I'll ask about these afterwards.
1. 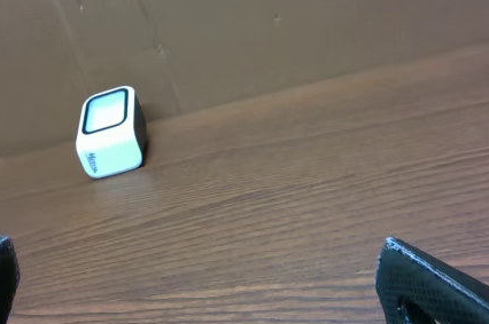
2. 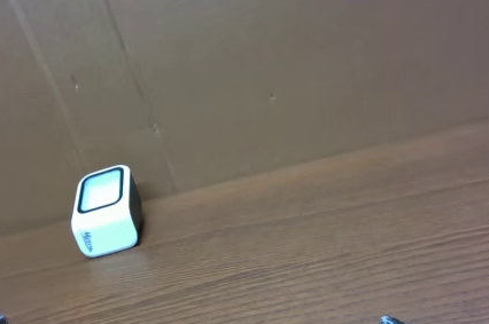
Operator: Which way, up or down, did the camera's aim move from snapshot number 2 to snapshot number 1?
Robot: Down
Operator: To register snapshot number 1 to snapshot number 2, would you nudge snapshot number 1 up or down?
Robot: Down
